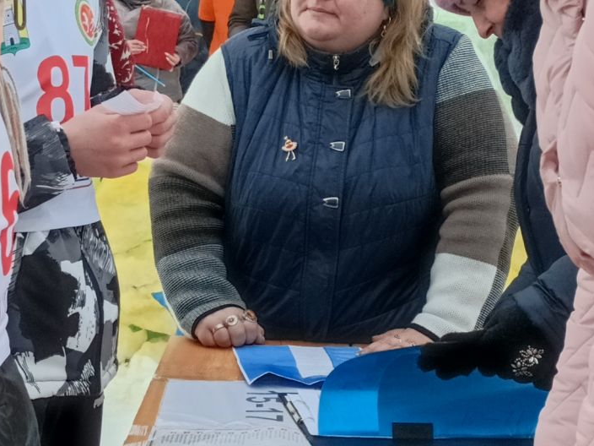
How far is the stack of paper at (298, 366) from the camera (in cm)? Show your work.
Endpoints: (235, 350), (360, 353)
Physical span ≈ 23.7 cm
Span in the image = √((360 - 235)² + (353 - 350)²) = 125 px
Focal length ≈ 1290 px
Depth = focal length · physical span / span in the image = 1290 · 23.7 / 125 = 244.6 cm
